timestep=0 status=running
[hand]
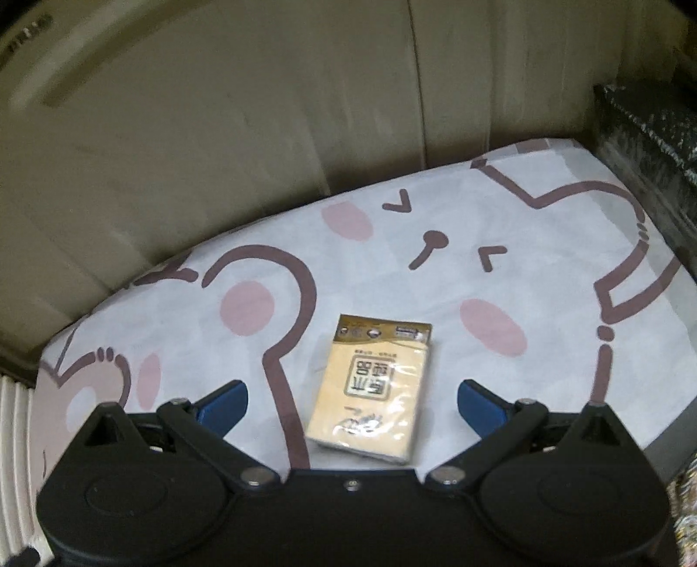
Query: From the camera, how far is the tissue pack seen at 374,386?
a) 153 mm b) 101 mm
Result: a
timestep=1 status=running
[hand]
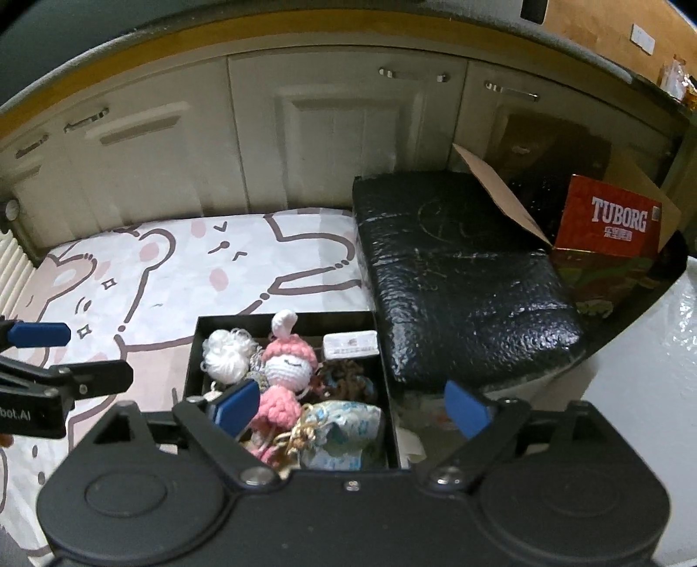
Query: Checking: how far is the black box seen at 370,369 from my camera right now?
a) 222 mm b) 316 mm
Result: b
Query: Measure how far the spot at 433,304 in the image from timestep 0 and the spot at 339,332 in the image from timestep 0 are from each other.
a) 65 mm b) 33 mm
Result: a
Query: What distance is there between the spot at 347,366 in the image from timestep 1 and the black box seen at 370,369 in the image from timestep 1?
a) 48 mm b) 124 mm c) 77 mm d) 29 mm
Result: d
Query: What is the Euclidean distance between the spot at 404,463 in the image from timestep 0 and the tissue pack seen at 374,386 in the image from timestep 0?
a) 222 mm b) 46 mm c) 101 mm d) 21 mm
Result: b
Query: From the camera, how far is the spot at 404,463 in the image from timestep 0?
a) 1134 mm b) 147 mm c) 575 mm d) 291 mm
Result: b
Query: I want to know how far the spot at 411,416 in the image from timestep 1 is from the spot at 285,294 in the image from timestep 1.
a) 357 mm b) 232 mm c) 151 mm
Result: b
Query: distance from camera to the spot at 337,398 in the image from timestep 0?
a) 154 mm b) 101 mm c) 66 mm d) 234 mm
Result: a
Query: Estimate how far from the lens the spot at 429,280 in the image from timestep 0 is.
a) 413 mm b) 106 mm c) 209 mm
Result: c
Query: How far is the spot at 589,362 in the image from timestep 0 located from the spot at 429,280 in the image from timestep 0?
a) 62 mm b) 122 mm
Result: b
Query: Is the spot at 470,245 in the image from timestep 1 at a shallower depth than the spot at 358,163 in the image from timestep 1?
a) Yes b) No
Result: a
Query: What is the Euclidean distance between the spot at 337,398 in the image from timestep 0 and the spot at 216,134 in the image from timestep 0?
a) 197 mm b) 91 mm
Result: a
